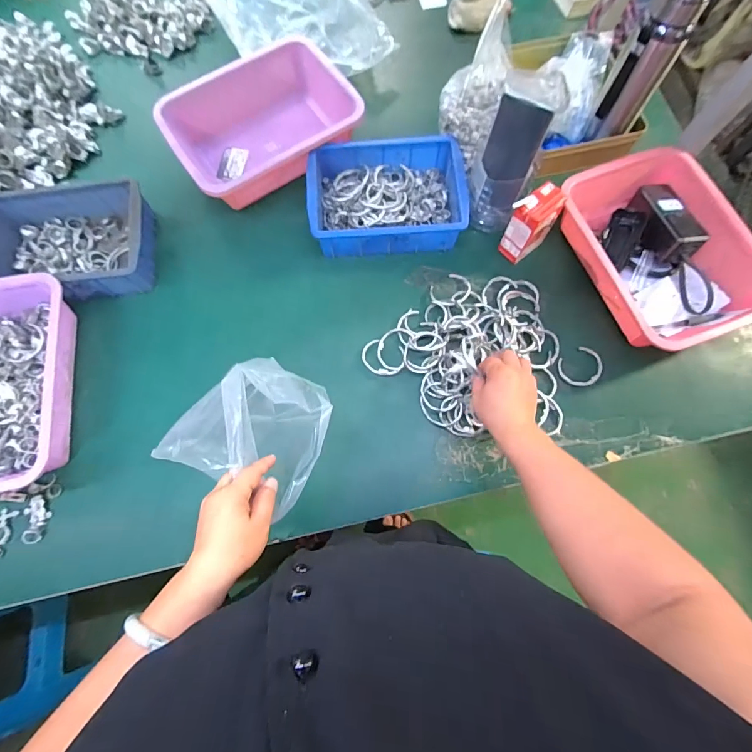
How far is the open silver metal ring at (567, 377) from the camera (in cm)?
58.0
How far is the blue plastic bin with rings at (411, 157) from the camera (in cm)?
63.5
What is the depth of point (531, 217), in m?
0.568
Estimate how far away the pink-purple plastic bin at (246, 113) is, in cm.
66.2
